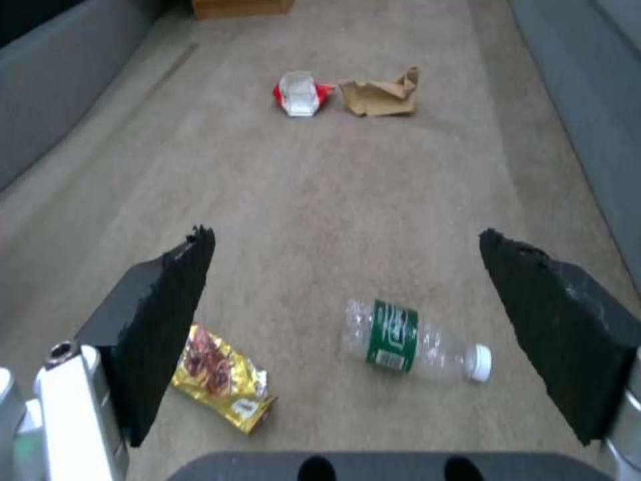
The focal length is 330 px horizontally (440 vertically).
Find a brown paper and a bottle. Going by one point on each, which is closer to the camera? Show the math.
Brown paper: pixel (366, 97), depth ~ 77.2 cm
Bottle: pixel (384, 333), depth ~ 37.9 cm
Compare the depths: 37.9 < 77.2
Closer to the camera: bottle
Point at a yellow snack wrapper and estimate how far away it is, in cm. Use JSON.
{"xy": [214, 375], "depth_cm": 43.5}
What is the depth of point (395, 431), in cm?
37.6
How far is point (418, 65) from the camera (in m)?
0.898
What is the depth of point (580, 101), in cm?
57.8
